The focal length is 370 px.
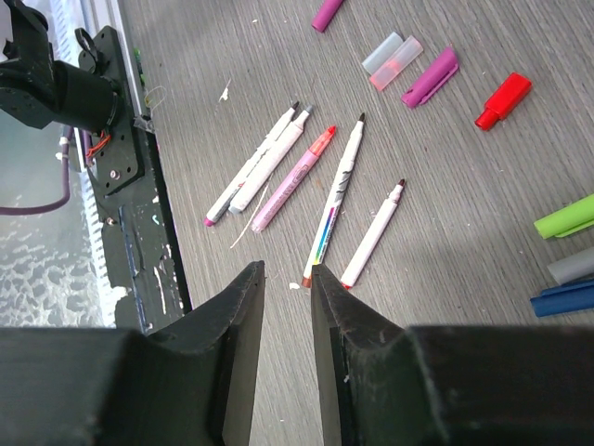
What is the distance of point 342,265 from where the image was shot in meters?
0.271

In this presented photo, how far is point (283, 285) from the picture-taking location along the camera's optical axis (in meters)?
0.296

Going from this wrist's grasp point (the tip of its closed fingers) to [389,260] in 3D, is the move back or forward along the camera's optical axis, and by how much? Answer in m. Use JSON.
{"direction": "forward", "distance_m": 0.103}

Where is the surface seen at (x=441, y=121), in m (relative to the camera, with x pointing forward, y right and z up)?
(0.240, 0.099, 0.070)

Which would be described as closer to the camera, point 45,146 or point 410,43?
point 410,43

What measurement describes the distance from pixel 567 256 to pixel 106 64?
0.484 metres

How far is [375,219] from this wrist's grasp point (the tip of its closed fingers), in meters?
0.123

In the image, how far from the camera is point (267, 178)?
310 mm

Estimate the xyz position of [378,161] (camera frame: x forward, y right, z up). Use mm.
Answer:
(261, 62, 47)

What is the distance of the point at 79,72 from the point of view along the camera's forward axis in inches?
14.79

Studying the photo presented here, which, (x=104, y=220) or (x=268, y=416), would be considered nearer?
(x=268, y=416)

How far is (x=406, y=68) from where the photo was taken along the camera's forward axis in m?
0.253

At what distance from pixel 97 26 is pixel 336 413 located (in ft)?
1.797

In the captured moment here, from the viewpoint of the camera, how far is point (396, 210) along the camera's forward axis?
0.827 ft

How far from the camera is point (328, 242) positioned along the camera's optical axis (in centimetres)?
27.7

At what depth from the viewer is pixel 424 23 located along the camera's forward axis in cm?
24.9

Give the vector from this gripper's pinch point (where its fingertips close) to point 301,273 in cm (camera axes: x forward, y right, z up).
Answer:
(13.9, 0.9, -1.9)

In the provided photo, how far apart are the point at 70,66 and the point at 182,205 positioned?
0.186m

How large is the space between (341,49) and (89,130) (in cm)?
29.7

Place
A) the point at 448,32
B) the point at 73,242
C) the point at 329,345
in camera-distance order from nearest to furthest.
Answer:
the point at 329,345, the point at 448,32, the point at 73,242

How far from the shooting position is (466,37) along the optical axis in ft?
0.770

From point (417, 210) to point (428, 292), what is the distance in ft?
0.179

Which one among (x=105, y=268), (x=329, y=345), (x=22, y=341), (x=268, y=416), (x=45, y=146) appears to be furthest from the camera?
(x=45, y=146)

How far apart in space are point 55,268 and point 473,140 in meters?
0.500

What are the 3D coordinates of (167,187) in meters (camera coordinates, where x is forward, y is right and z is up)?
(0.375, -0.128, 0.041)

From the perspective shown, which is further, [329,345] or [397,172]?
[397,172]

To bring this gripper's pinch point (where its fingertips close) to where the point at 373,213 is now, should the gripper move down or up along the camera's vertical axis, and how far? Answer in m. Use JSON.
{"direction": "up", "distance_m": 0.028}
